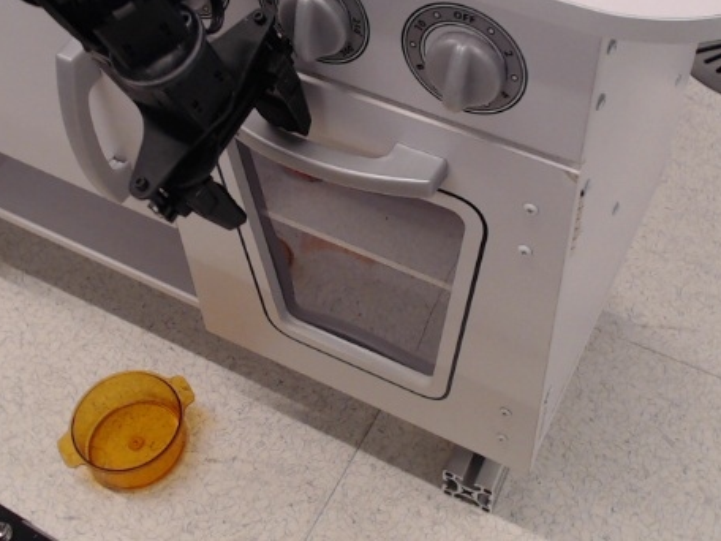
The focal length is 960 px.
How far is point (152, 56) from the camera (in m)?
0.379
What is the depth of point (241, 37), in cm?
43.9
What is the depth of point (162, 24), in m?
0.368
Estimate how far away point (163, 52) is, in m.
0.380
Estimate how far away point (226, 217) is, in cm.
45.1
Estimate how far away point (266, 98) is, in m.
0.467
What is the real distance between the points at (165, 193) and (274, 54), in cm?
8.1
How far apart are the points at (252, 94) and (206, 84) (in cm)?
4.3
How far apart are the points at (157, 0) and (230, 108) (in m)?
0.076
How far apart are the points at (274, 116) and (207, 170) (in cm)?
5.7
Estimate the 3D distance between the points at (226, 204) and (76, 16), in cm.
12.0
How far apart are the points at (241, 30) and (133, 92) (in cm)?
5.7
